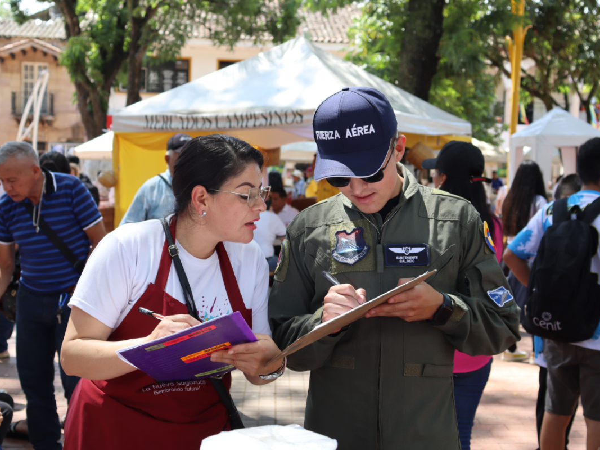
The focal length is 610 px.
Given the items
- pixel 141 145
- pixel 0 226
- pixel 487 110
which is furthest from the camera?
pixel 487 110

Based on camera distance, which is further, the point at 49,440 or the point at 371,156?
the point at 49,440

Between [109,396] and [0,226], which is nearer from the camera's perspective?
[109,396]

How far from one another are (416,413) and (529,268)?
2235mm

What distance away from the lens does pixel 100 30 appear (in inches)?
492

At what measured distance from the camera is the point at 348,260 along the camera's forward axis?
6.24 feet

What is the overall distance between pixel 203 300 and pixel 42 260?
2.20 m

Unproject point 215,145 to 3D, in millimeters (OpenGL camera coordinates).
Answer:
(-273, 254, -1942)

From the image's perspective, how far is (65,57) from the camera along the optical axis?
11868mm

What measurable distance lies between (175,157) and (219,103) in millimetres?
2445

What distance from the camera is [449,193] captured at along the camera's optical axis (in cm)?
198

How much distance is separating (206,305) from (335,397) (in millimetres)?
508

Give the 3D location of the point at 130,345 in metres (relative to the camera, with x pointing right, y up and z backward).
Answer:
(-0.48, -0.34, -1.70)

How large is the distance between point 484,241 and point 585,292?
1.52 meters

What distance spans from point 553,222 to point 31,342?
318 centimetres

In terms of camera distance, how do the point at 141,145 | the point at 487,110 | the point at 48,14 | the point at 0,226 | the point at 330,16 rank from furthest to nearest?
the point at 330,16 → the point at 487,110 → the point at 48,14 → the point at 141,145 → the point at 0,226

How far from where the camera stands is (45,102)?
30.0 metres

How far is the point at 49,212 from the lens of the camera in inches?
147

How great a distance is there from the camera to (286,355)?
63.4 inches

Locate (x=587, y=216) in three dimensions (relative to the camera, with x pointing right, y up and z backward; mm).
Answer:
(1540, 47, -3241)

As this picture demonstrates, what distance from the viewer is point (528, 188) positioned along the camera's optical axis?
557 cm

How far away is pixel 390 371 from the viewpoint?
1862 millimetres

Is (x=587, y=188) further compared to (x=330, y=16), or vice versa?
(x=330, y=16)
